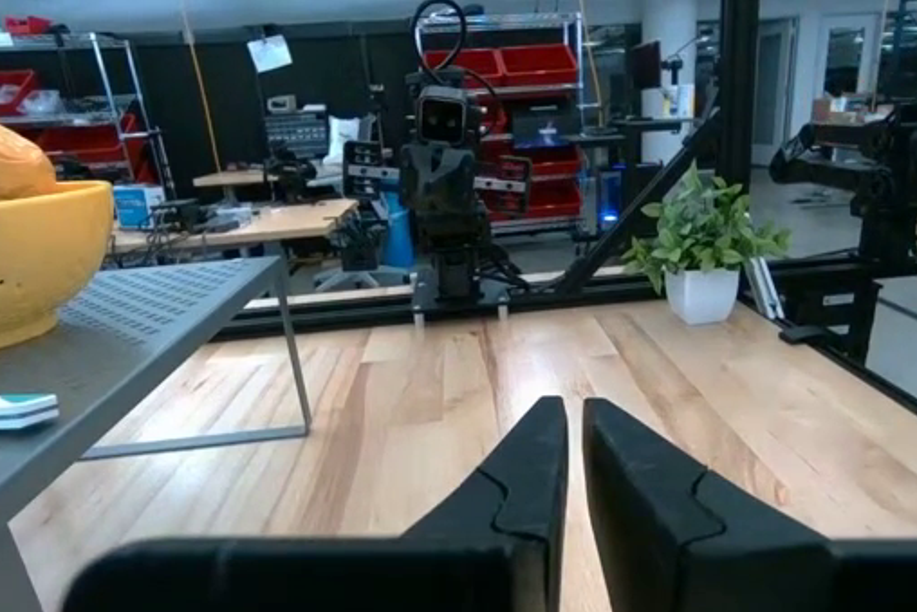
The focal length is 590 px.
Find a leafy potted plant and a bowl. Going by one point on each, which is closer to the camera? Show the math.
Leafy potted plant: at (708, 241), depth ≈ 63.2 cm
Bowl: at (22, 246), depth ≈ 25.9 cm
Compare the depths: 25.9 < 63.2
Answer: bowl
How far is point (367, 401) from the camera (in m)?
0.549
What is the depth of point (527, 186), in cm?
58.7
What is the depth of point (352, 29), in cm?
444.9
